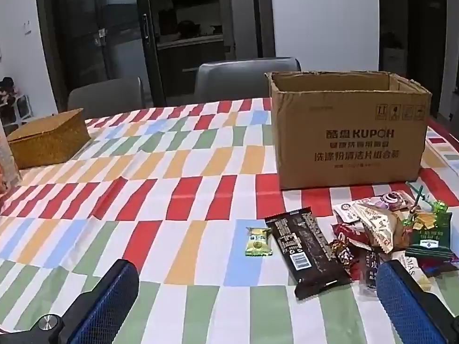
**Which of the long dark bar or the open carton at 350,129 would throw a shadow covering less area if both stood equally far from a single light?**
the long dark bar

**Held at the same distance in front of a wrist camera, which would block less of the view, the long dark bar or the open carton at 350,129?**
the long dark bar

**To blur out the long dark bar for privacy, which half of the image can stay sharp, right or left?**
left

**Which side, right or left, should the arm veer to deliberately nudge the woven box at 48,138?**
left

